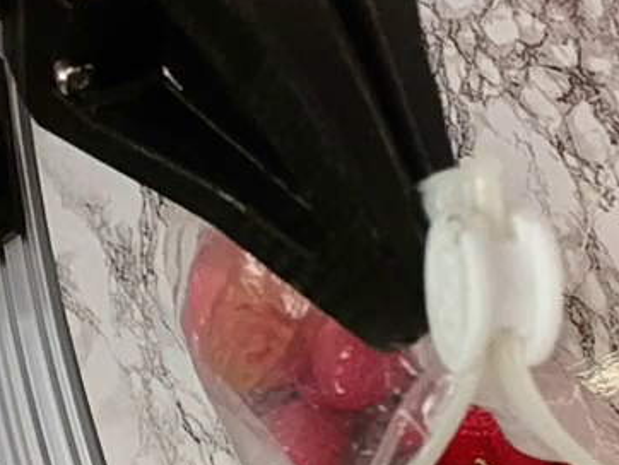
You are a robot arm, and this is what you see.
between point [105, 245] and point [430, 84] which is further from camera -> point [105, 245]
Give me the depth of point [394, 117]. Measure in cm. -> 6.8 centimeters
What's the depth of point [472, 65] in this frame in cm? -> 35.5 centimeters
Let me know the depth of point [129, 318]. Measure in cm. -> 38.9 centimeters
Which is nearer to the camera, would you say: point [332, 69] or point [276, 180]? -> point [332, 69]
